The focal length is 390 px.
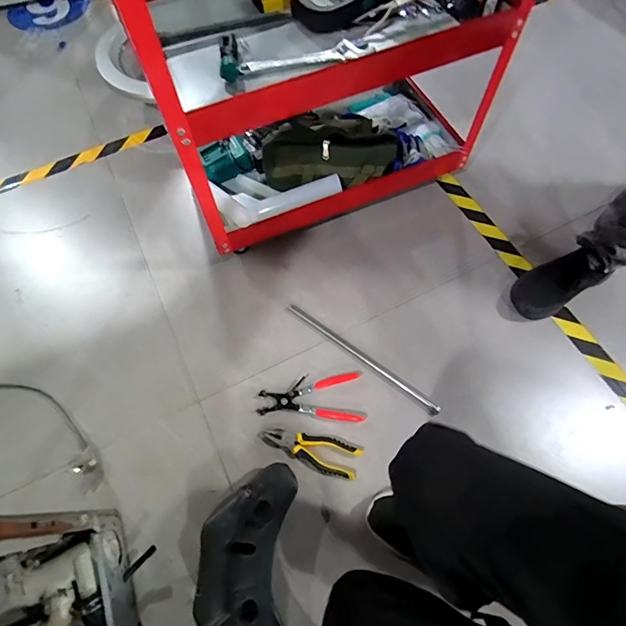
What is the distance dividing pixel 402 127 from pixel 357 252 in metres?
0.318

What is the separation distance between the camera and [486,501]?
14.58 inches

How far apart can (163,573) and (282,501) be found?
0.234 metres

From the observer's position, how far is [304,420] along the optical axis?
2.491 feet

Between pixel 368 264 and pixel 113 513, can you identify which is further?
pixel 368 264

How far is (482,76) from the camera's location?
0.748 meters

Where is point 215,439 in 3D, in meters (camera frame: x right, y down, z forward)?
(-0.189, 0.244, 0.753)

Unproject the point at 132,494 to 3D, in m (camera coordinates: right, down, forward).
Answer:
(-0.331, 0.334, 0.716)

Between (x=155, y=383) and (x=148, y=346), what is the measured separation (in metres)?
0.083

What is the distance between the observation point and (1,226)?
0.943m

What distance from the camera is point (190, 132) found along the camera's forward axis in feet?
1.841

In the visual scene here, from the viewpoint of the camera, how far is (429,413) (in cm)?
75.5

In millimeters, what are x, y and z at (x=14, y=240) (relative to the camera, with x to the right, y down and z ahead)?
(-719, -174, 942)

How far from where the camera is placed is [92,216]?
99.4cm

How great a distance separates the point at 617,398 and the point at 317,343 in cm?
57.3

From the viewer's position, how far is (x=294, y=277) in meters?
0.881

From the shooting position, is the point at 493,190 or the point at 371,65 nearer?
the point at 371,65

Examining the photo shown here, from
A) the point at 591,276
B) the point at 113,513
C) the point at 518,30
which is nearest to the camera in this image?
the point at 518,30

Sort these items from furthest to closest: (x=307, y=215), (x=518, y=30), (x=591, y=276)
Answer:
(x=307, y=215)
(x=591, y=276)
(x=518, y=30)

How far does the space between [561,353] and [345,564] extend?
573 mm

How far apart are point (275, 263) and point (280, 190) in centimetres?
16.4

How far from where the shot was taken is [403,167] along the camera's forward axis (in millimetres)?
881

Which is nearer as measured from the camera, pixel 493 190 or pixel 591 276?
pixel 591 276
